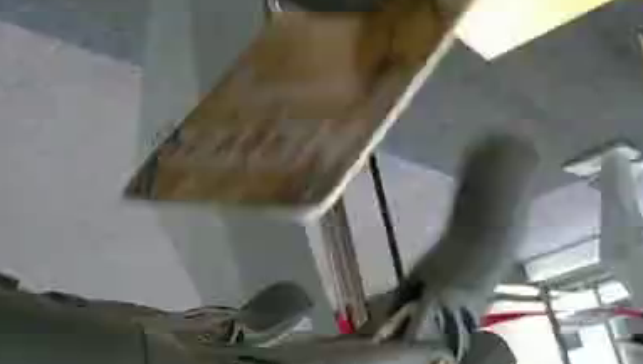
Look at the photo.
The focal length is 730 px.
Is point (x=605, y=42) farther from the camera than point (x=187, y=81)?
yep

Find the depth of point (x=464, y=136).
2.96 m

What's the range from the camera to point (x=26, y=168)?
2.35 m

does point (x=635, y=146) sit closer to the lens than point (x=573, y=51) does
nope

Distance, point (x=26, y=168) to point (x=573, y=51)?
1.88 m

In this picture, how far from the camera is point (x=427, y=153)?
3.04 m

